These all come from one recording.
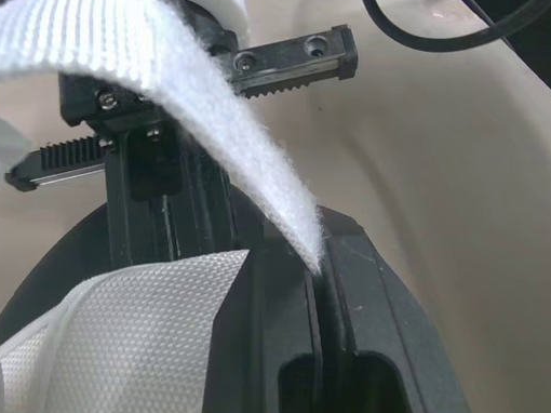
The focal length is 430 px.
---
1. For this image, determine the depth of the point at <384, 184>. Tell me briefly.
It's 177 mm away.
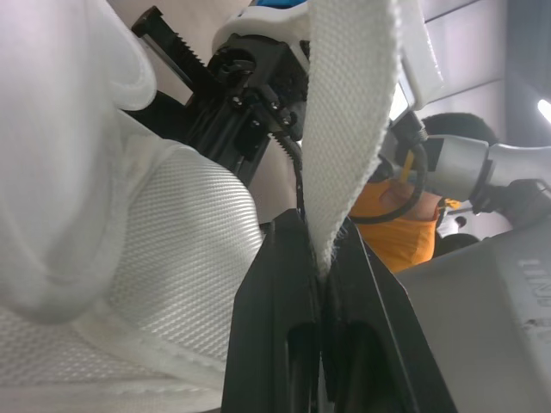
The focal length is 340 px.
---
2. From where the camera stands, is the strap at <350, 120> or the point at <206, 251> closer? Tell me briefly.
The strap at <350, 120>, it seems.
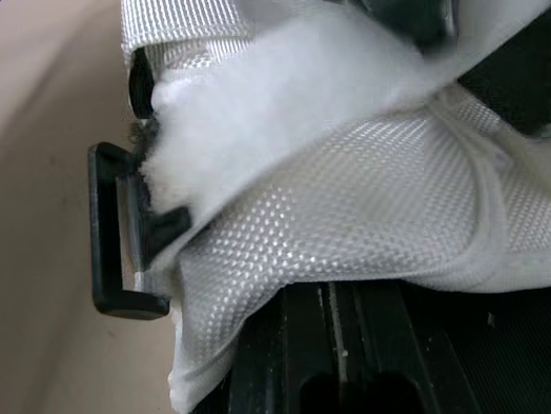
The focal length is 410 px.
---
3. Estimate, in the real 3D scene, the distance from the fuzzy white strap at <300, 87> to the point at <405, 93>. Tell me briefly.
About 18 mm, straight-line.
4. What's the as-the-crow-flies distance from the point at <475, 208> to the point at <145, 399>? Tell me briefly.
It's about 81 mm.
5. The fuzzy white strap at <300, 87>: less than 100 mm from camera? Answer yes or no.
yes
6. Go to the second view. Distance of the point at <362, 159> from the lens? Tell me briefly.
60 mm or so.
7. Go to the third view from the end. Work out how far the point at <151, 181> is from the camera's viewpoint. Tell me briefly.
That's 118 mm.
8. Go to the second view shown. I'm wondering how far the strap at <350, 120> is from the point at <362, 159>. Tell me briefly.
Approximately 7 mm.
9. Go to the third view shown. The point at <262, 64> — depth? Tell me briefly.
It's about 70 mm away.
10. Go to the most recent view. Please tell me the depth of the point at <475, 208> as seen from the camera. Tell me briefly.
About 70 mm from the camera.
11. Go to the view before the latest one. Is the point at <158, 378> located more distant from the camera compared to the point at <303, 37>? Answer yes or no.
no
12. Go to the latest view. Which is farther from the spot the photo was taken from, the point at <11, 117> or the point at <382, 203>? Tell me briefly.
The point at <11, 117>.
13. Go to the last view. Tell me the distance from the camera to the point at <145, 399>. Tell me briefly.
I'd estimate 95 mm.
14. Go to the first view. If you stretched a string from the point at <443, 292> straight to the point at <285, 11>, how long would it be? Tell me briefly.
Approximately 194 mm.
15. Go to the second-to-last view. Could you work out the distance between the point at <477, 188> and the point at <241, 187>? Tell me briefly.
Just about 288 mm.
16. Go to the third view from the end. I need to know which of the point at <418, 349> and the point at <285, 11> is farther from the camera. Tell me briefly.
That would be the point at <285, 11>.
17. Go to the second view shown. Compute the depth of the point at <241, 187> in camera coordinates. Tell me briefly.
It's about 135 mm away.
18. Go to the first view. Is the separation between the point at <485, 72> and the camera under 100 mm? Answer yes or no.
no
